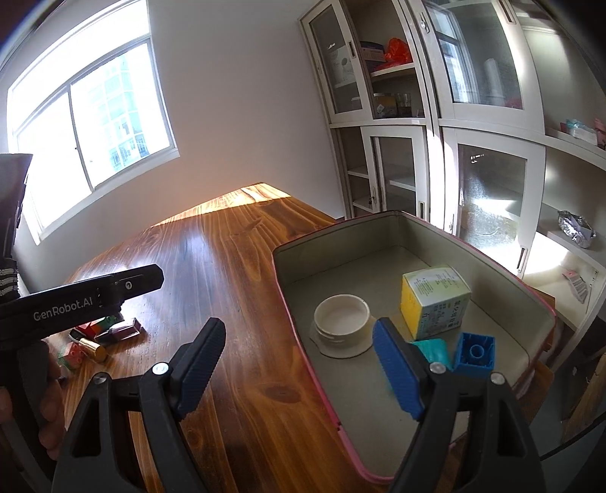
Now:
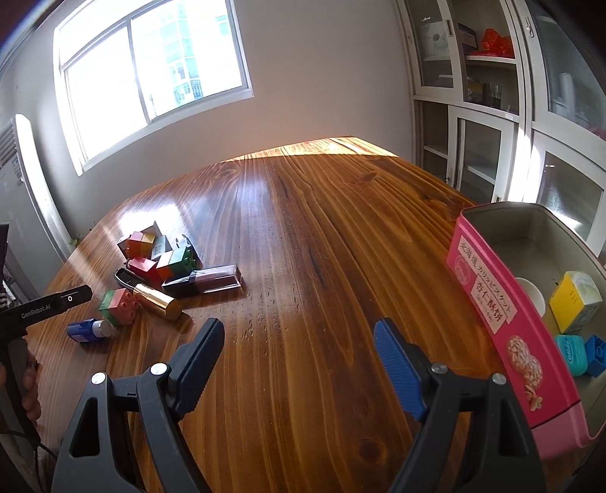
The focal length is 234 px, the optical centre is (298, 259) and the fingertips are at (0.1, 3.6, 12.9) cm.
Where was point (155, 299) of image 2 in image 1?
[90, 348]
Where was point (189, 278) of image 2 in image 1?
[109, 330]
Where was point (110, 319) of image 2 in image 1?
[65, 364]
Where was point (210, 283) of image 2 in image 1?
[121, 333]
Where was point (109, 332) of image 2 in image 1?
[66, 374]
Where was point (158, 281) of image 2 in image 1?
[92, 334]
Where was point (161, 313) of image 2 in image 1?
[94, 357]
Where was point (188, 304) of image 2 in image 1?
[111, 349]
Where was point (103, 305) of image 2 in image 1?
[60, 355]
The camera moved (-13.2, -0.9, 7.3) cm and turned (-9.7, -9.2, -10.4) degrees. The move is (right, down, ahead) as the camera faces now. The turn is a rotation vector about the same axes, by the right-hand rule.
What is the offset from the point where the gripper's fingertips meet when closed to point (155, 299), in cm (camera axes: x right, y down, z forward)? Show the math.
Match in image 1: (90, 348)
Lens distortion: too large to triangulate
Estimated depth: about 21.4 cm
Right of the camera: about -15.3 cm
Down from the camera: about 4.3 cm
From the fingertips = (right, down, depth) - fingertips = (-15.3, 4.3, 21.4) - (0.1, 3.6, 12.9) = (-15.4, 0.7, 8.5) cm
If I closed now, would that point be between the fingertips? no
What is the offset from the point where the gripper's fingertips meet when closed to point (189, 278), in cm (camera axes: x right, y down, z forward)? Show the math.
Match in image 1: (109, 330)
Lens distortion: too large to triangulate
Estimated depth: about 23.2 cm
Right of the camera: about -11.7 cm
Down from the camera: about 2.0 cm
From the fingertips = (right, down, depth) - fingertips = (-11.7, 2.0, 23.2) - (0.1, 3.6, 12.9) = (-11.8, -1.6, 10.3) cm
If I closed now, would that point be between the fingertips? no
